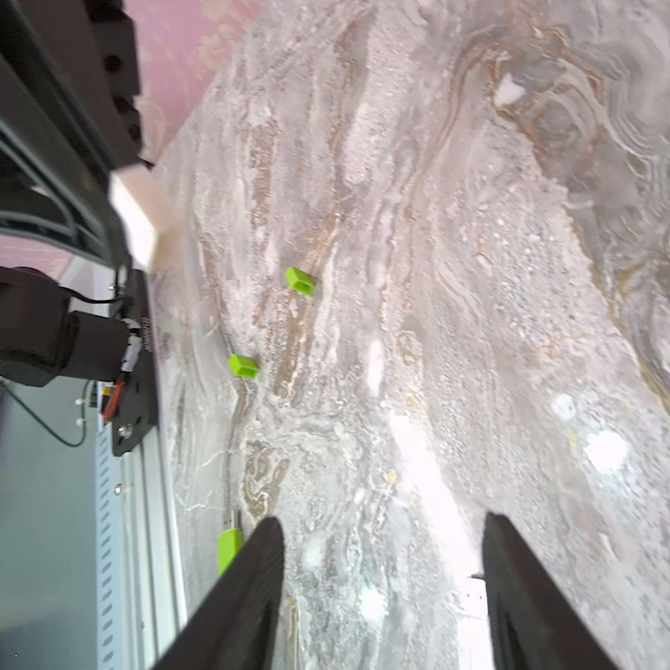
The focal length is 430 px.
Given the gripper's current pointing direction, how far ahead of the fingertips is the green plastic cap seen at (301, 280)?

Close to 23.0 centimeters.

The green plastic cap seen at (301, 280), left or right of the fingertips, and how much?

It's 6.0 centimeters left.

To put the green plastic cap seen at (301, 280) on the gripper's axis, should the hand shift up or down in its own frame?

The gripper should go down.

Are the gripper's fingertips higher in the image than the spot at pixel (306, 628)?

Yes.

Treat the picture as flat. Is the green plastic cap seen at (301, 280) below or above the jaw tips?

In the picture, the green plastic cap seen at (301, 280) is above the jaw tips.

